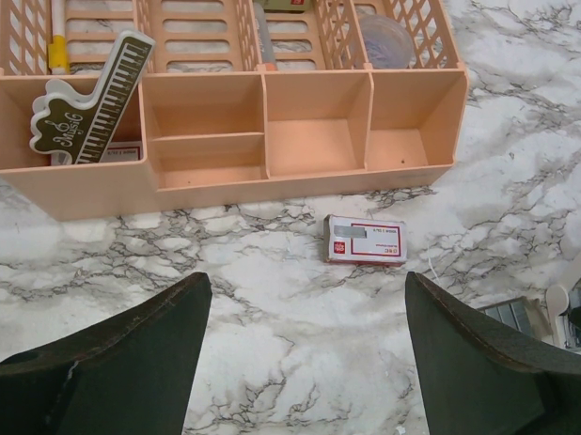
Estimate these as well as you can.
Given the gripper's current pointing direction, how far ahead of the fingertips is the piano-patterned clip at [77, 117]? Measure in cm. 13.5
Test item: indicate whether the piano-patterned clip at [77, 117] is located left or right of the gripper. left
